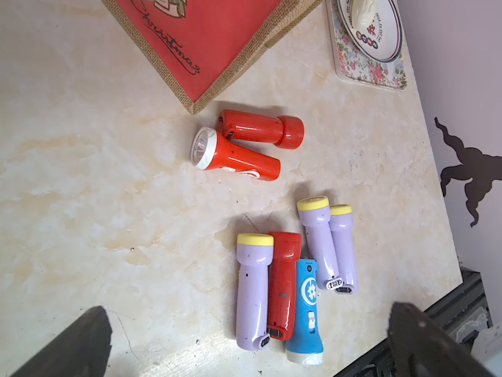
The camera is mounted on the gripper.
Question: Is the red flashlight at pixel <239, 126> on the gripper's right or left side?
Answer: Left

Question: Robot, how far forward along the tool axis is the red flashlight at pixel <239, 126> from your fingertips in inches?
Answer: 11.5 in

Question: How far left or right should I steer the arm to line up with the outermost lilac plastic flashlight at pixel <254, 249> in inches?
Answer: 0.3 in to the right

Question: In gripper-forward terms, how far away is the outermost lilac plastic flashlight at pixel <254, 249> from the tips in inches?
Answer: 8.0 in

